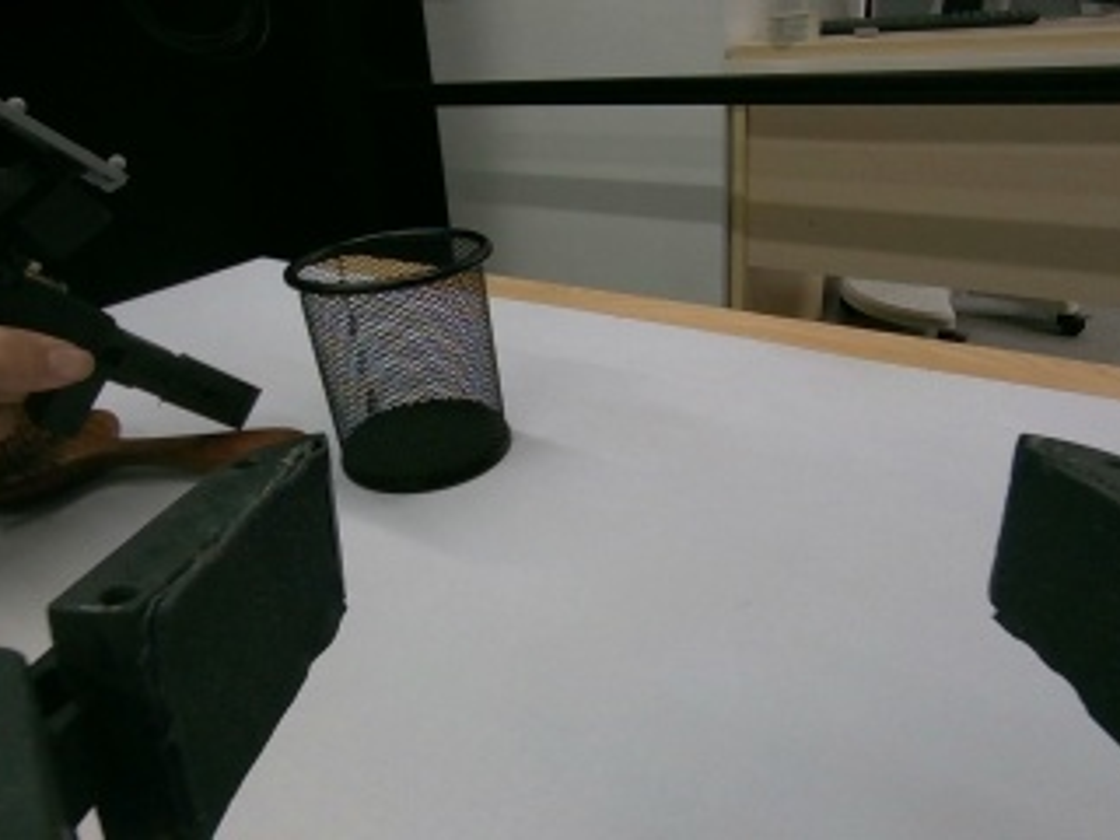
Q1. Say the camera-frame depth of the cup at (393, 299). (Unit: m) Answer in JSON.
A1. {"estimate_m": 0.300}

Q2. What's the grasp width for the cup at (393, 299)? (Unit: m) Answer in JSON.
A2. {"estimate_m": 0.075}

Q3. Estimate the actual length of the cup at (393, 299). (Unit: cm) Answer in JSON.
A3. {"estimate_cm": 12.4}

